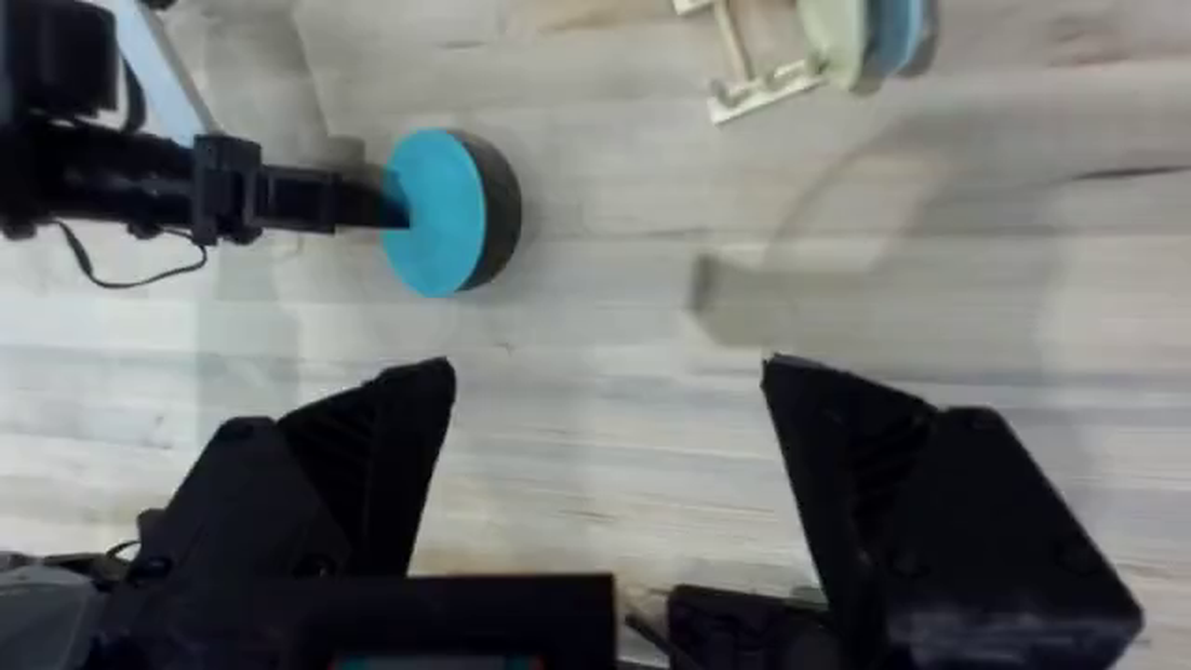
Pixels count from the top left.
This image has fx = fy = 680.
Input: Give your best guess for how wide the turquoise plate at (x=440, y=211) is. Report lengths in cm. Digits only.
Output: 8.0
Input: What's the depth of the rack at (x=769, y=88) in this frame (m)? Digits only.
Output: 0.398
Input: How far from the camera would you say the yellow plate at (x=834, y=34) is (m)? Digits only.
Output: 0.338
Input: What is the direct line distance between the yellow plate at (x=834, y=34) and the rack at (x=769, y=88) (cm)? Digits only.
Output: 6.3
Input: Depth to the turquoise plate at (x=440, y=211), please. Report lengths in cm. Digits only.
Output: 46.8
